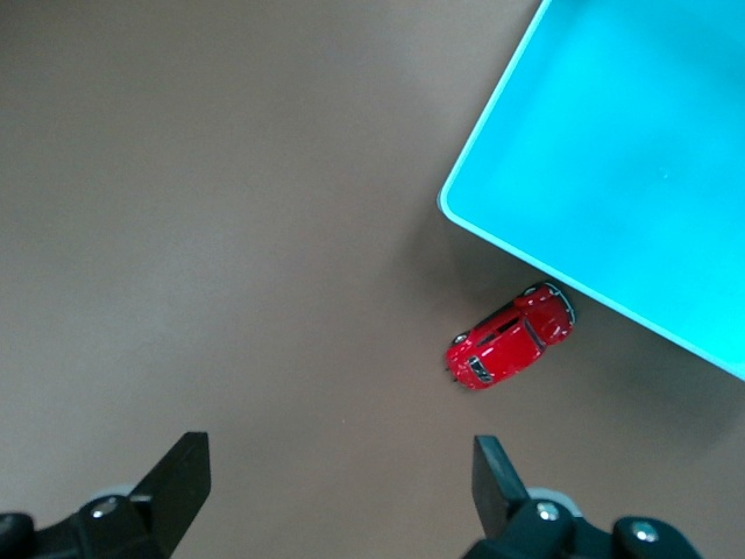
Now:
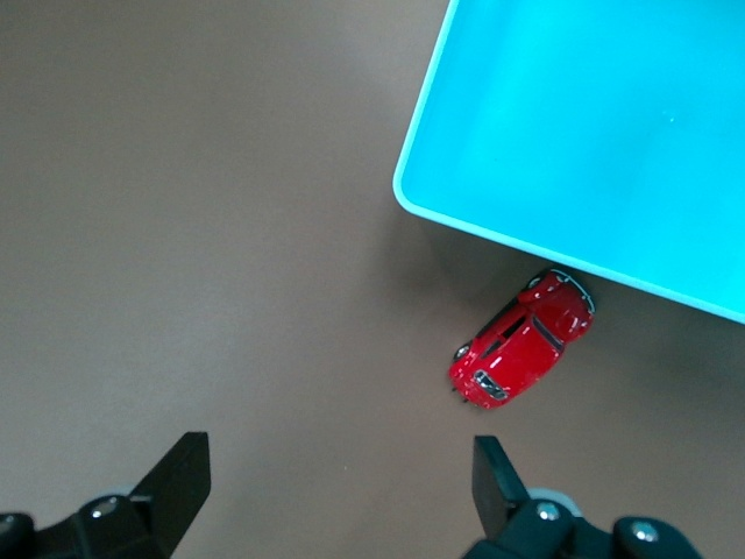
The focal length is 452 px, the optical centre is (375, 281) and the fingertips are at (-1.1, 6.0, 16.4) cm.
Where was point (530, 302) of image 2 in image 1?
[524, 306]
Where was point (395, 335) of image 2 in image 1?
[406, 316]
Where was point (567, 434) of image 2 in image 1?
[534, 421]
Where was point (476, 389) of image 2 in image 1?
[467, 371]
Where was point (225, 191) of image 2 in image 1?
[281, 169]
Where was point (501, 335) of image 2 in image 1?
[496, 330]
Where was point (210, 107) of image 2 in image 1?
[281, 94]
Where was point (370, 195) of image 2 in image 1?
[407, 193]
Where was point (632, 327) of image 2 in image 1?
[603, 341]
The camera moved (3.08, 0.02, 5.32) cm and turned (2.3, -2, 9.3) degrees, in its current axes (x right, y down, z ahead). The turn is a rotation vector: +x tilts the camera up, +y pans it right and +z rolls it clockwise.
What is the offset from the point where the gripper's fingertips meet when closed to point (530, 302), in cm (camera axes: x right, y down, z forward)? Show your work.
Same point in image 1: (524, 306)
Lens distortion: small
Corrected for the turn = (524, 306) rotated by (-2.3, 2, -9.3) degrees = (546, 299)
Disparity in x = 546 - 530 = 16 px
Pixels from centre = 546 - 375 = 171 px
Depth = (focal length * move right - pixels from centre * move ahead) / disparity = (452 * 3.08 - 171 * 5.32) / 16 = (1392.16 - 909.72) / 16 = 482.44 / 16 = 30.2 cm
Right of the camera = (x - centre x) * depth / focal length = (530 - 375) * 30.2 / 452 = 10.4 cm
Down from the camera = (y - centre y) * depth / focal length = (302 - 281) * 30.2 / 452 = 1.4 cm
Offset = (right, down, depth) - fingertips = (10.4, 1.4, 30.2) - (-1.1, 6.0, 16.4) = (11.5, -4.6, 13.8) cm
Between the fingers? no
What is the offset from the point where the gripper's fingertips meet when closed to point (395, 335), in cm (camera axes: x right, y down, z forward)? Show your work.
Same point in image 1: (406, 316)
Lens distortion: small
Corrected for the turn = (406, 316) rotated by (-2.3, 2, -9.3) degrees = (429, 328)
Disparity in x = 429 - 395 = 34 px
Pixels from centre = 429 - 375 = 54 px
Depth = (focal length * move right - pixels from centre * move ahead) / disparity = (452 * 3.08 - 54 * 5.32) / 34 = (1392.16 - 287.28) / 34 = 1104.88 / 34 = 32.5 cm
Right of the camera = (x - centre x) * depth / focal length = (395 - 375) * 32.5 / 452 = 1.4 cm
Down from the camera = (y - centre y) * depth / focal length = (335 - 281) * 32.5 / 452 = 3.9 cm
Offset = (right, down, depth) - fingertips = (1.4, 3.9, 32.5) - (-1.1, 6.0, 16.4) = (2.5, -2.1, 16.1) cm
Between the fingers? no
